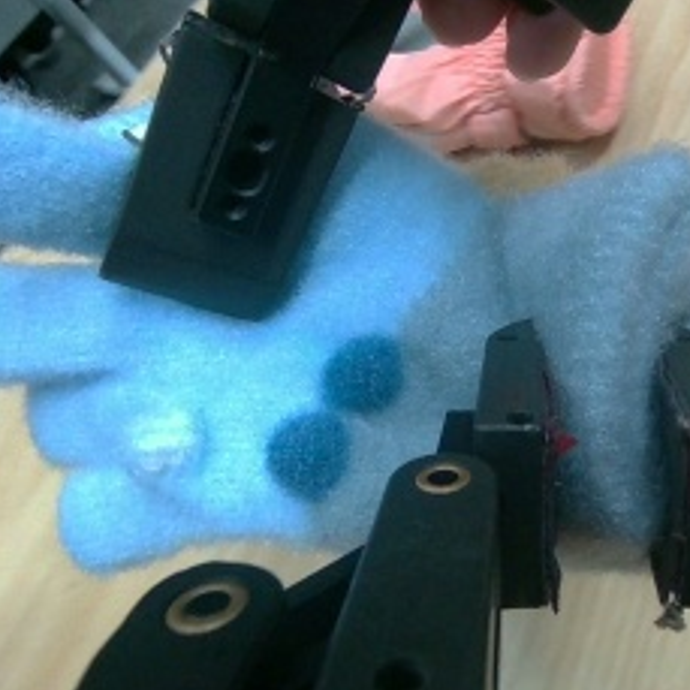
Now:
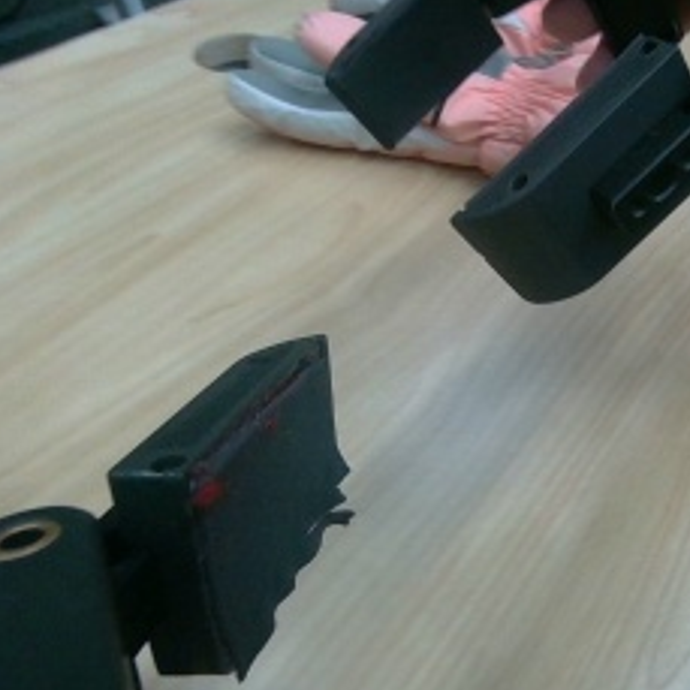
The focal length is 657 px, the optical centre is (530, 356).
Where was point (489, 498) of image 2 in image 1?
hidden
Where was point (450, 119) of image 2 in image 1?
[426, 111]
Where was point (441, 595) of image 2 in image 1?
[594, 639]
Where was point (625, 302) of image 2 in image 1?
[682, 241]
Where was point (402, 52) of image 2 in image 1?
moved
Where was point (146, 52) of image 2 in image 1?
hidden
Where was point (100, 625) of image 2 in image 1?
on the gripper
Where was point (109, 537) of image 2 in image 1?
on the gripper
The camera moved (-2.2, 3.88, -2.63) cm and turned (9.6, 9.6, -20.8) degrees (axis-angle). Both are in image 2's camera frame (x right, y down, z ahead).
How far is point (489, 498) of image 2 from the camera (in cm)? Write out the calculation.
Match in image 1: hidden, so can't triangulate
Depth ~ 23.3 cm
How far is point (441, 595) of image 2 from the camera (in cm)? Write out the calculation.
Match in image 1: (594, 639)
Lens distortion: small
Corrected for the turn = (594, 639) rotated by (-9.6, -9.6, 20.8) degrees = (349, 767)
Disparity in y = 767 - 595 = 172 px
Pixels from centre = 767 - 356 = 411 px
Depth = (focal length * move down - pixels from centre * move ahead) / disparity = (657 * 3.88 - 411 * (-2.63)) / 172 = (2549.16 - (-1080.93)) / 172 = 3630.09 / 172 = 21.1 cm
